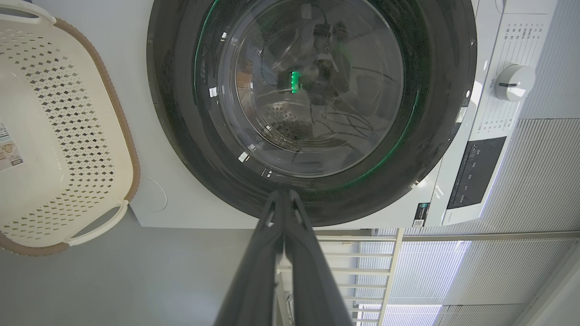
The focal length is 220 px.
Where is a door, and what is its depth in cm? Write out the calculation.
Pixel: (444, 136)
Opposite edges: (157, 113), (463, 113)
Apparent size = 463 - 157 = 306 px
True size ≈ 44.0 cm
Distance = focal length × true size / apparent size = 220 × 44.0 / 306 = 31.6 cm
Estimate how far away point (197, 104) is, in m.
0.329
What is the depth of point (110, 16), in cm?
31.1
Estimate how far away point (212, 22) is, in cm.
28.8
